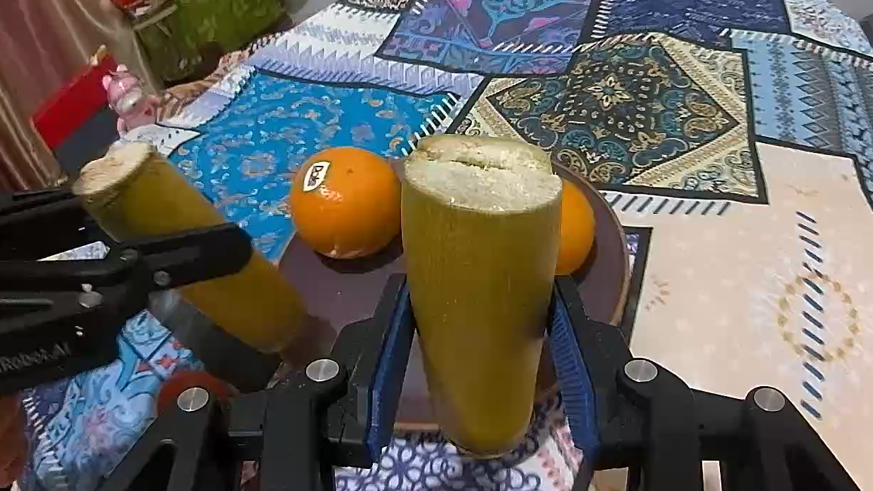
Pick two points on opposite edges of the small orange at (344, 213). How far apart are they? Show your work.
True size ≈ 6.2 cm
Opposite edges: (344, 147), (344, 258)
Size in the image = 258 - 147 = 111 px
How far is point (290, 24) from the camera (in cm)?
157.1
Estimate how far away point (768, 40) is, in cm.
32.7
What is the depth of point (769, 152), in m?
0.268
